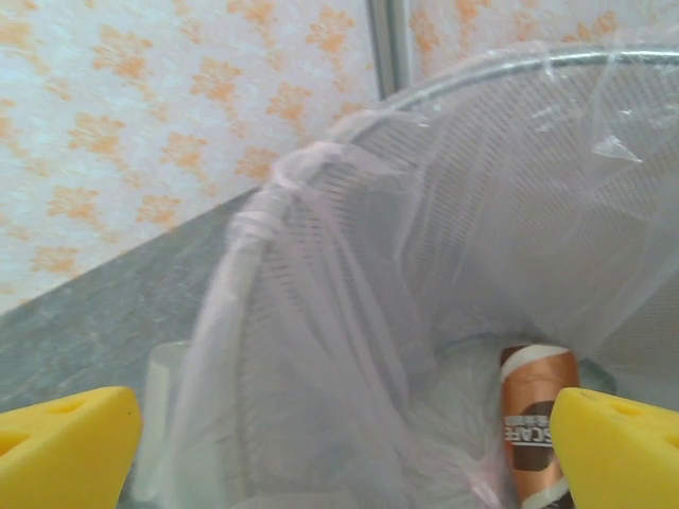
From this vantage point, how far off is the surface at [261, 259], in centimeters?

14.6 cm.

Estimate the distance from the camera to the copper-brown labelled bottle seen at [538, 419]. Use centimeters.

27.8 cm.

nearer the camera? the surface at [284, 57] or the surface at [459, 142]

The surface at [459, 142].

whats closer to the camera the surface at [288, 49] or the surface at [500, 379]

The surface at [500, 379].

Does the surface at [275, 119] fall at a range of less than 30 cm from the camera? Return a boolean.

False

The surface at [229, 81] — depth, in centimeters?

46.8 cm.

